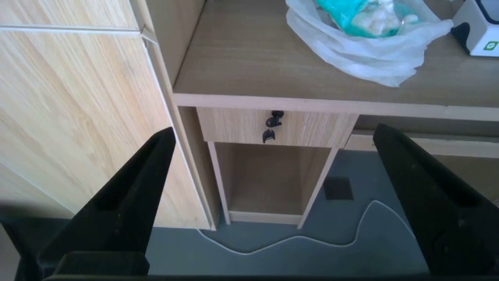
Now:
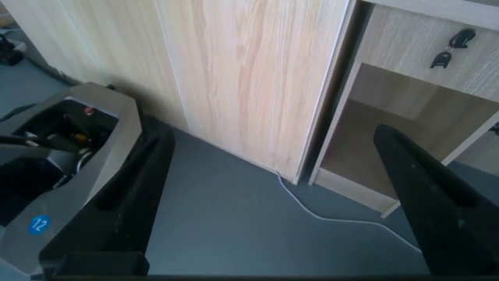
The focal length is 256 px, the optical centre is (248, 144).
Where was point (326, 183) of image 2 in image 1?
[241, 218]
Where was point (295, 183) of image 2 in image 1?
[214, 229]
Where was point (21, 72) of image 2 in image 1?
out of view
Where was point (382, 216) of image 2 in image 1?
[298, 227]
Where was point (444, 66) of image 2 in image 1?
[274, 138]
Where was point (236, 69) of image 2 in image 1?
[99, 170]
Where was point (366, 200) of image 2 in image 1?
[280, 220]
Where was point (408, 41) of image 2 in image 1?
[238, 124]
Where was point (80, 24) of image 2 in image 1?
out of view
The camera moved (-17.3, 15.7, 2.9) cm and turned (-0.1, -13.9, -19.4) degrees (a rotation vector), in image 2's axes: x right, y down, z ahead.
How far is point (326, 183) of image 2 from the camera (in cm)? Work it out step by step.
Match in image 1: (241, 218)
Lens distortion: small
Corrected for the turn = (241, 218) rotated by (0.1, 13.9, 19.4) degrees = (278, 222)
Shift in x = 278 - 326 = -48 px
Pixels from centre = 278 - 248 = 30 px
Depth = (focal length × move right - pixels from centre × move ahead) / shift = (256 × (-17.3) - 30 × 2.9) / (-48) = (-4428.8 - 87) / (-48) = -4515.8 / (-48) = 94.1 cm
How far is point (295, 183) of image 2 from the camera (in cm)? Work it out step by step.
Match in image 1: (214, 229)
Lens distortion: small
Corrected for the turn = (214, 229) rotated by (0.1, 13.9, 19.4) degrees = (249, 222)
Shift in x = 249 - 295 = -46 px
Pixels from centre = 249 - 248 = 1 px
Depth = (focal length × move right - pixels from centre × move ahead) / shift = (256 × (-17.3) - 1 × 2.9) / (-46) = (-4428.8 - 2.9) / (-46) = -4431.7 / (-46) = 96.3 cm
